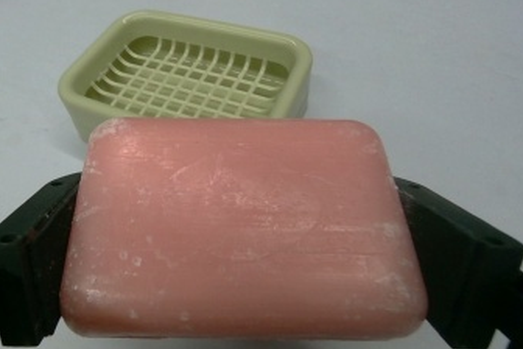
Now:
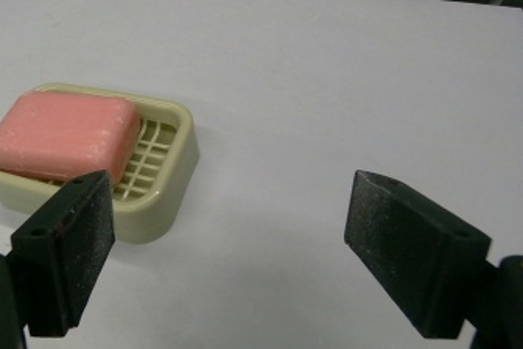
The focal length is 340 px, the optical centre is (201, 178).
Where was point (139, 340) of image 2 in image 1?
hidden
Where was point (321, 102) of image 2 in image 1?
[464, 54]
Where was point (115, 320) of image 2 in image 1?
hidden
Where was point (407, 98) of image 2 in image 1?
out of view
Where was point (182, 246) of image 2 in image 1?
hidden
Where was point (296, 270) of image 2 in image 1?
hidden
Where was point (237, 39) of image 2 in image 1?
out of view
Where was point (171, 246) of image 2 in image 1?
hidden
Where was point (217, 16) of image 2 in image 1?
out of view
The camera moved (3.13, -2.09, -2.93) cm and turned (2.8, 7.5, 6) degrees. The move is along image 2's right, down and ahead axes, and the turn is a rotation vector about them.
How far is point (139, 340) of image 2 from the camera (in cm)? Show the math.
In image 1: hidden, so can't triangulate
Depth ~ 16.5 cm
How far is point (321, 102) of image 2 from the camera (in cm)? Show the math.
In image 1: (464, 54)
Lens distortion: small
Corrected for the turn = (464, 54) rotated by (-2.8, -7.5, -6) degrees = (384, 60)
Disparity in x = 384 - 321 = 63 px
Pixels from centre = 384 - 201 = 183 px
Depth = (focal length * move right - pixels from centre * move ahead) / disparity = (340 * 3.13 - 183 * (-2.93)) / 63 = (1064.2 - (-536.19)) / 63 = 1600.39 / 63 = 25.4 cm
